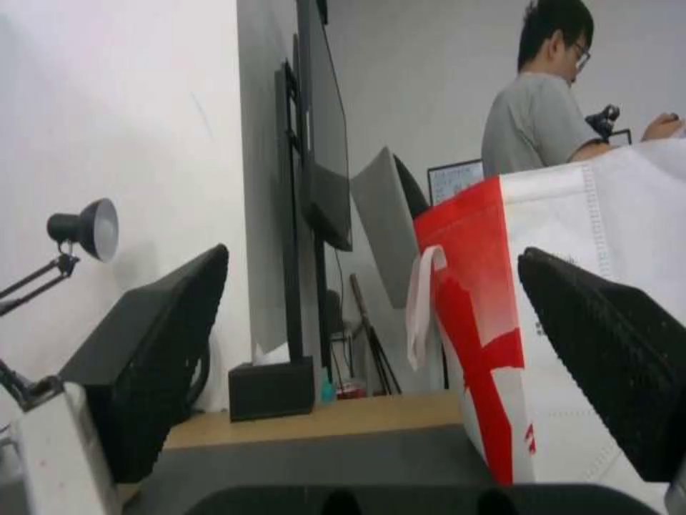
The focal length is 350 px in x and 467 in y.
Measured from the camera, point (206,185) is 1019 mm away.
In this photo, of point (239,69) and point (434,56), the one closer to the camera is point (239,69).
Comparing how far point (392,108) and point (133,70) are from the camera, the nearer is point (133,70).
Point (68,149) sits 1062 mm from the camera.
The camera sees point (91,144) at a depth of 1058 mm.
